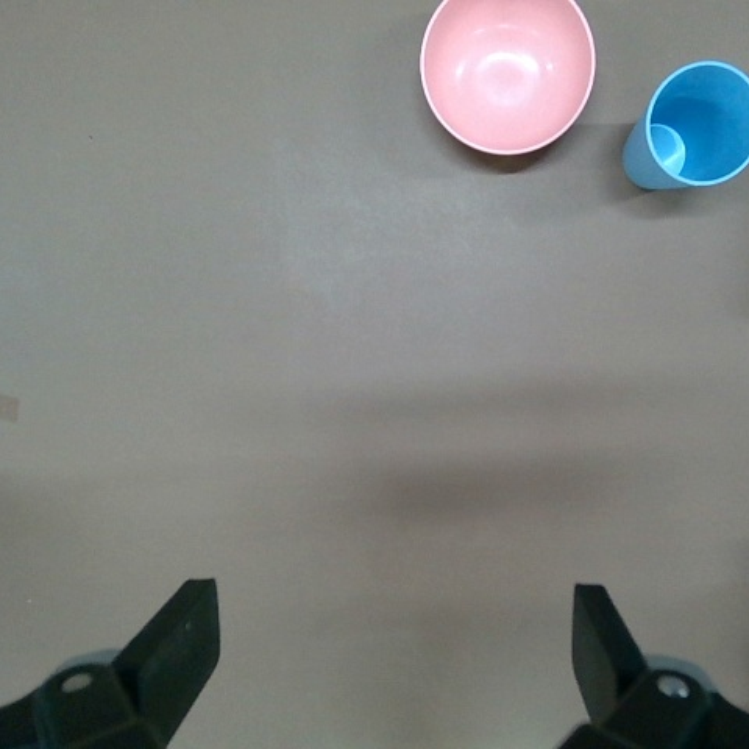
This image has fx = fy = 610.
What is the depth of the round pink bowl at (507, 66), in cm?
48.2
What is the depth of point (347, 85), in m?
0.52
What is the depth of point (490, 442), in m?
0.56
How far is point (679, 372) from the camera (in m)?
0.55
